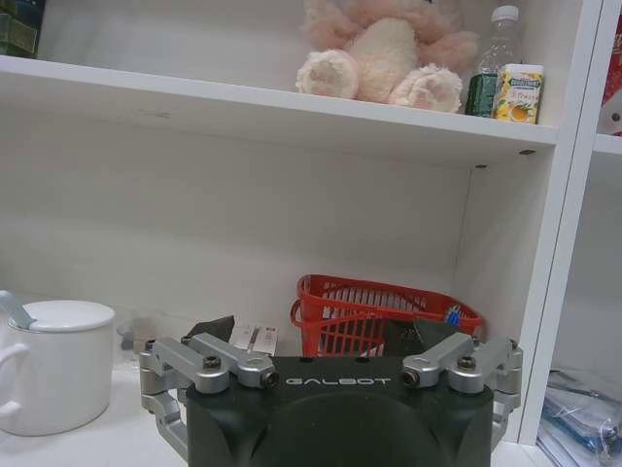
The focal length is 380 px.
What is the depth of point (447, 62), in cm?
50.6
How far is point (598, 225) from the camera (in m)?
0.618
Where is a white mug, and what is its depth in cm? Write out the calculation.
Location: (53, 361)
Endpoints: (57, 301), (57, 433)
Apparent size = 433 - 301 = 132 px
Physical size ≈ 11.8 cm
Distance = focal length · physical size / apparent size = 380 · 11.8 / 132 = 34.0 cm
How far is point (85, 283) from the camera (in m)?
0.680
